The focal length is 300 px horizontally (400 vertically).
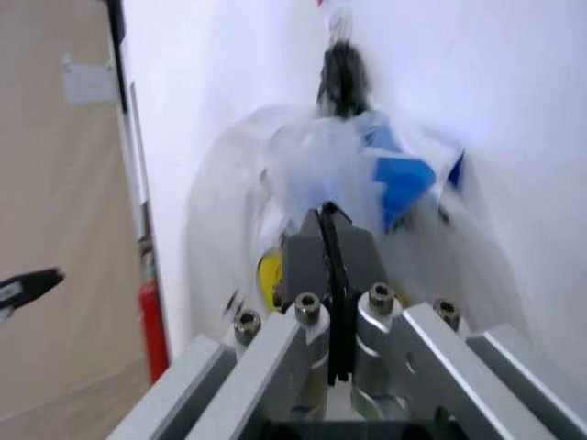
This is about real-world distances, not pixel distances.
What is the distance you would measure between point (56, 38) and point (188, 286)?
6.734 feet

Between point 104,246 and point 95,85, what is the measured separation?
865mm

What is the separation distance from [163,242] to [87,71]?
5.859 ft

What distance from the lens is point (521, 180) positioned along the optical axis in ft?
0.914

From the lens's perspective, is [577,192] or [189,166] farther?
[189,166]

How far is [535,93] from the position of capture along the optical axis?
0.877 ft

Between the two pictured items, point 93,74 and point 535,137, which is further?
point 93,74

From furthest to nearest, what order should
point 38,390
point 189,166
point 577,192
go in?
point 38,390
point 189,166
point 577,192

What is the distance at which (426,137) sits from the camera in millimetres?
336

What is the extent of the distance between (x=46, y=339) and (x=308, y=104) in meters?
2.130

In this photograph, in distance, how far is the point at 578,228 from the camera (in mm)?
253

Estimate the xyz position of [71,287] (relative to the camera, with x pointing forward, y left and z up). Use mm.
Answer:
(1911, 1402, -314)

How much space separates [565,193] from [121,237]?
7.736 ft

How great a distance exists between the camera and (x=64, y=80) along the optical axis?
6.578ft

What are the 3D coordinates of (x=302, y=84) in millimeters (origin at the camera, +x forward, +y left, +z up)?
(463, -21, 161)

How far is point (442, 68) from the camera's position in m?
0.321

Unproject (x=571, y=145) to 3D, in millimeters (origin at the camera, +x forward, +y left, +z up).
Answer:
(253, -245, 50)

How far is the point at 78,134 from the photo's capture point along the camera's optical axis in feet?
6.649

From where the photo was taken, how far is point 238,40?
569 mm

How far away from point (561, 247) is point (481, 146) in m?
0.096

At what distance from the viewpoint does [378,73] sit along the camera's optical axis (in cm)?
37.1

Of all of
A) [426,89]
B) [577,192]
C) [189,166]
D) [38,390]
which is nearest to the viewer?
[577,192]

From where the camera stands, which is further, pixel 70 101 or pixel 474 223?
pixel 70 101
